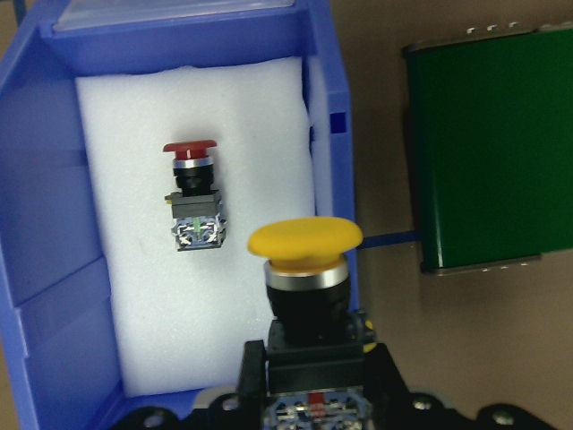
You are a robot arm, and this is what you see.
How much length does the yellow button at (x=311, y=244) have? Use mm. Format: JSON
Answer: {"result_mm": 40}
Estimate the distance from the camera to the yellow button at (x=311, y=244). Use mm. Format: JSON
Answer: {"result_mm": 137}
